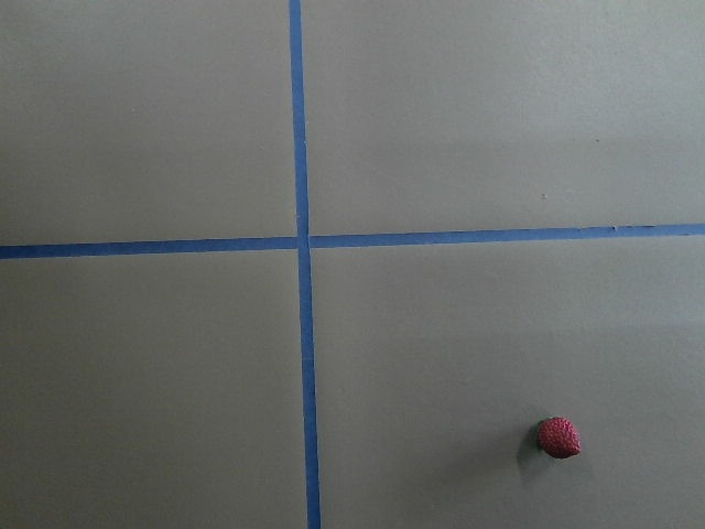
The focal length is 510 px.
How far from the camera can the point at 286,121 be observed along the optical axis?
1.391 ft

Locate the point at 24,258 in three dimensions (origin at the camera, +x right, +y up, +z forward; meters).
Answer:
(-0.255, 0.007, 0.396)

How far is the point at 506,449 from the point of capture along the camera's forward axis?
41.0 centimetres

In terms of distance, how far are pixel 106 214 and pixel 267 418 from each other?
20.4cm

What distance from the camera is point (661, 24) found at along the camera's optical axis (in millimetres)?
462

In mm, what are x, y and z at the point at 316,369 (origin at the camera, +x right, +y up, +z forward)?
(-29, -81, 405)

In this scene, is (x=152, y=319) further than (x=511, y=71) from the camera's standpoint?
No

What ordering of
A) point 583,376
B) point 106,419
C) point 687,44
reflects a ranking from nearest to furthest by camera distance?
point 106,419 → point 583,376 → point 687,44

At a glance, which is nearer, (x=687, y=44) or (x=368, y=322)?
(x=368, y=322)

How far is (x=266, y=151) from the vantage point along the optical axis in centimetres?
42.0

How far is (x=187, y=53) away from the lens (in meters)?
0.423

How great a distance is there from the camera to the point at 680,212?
1.459 feet

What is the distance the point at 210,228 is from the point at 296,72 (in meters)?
0.149

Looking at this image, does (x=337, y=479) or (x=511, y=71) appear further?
(x=511, y=71)

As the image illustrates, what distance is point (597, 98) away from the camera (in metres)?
0.449

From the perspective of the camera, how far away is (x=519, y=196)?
43.4cm

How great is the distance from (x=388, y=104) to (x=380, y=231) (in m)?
0.110

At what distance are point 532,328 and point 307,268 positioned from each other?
191 mm

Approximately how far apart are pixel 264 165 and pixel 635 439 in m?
0.377

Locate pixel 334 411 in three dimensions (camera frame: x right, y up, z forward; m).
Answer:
(-0.015, -0.113, 0.403)

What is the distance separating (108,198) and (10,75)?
0.426 ft

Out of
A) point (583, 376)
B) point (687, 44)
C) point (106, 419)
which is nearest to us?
point (106, 419)

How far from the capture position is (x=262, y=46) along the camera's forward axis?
1.407 ft
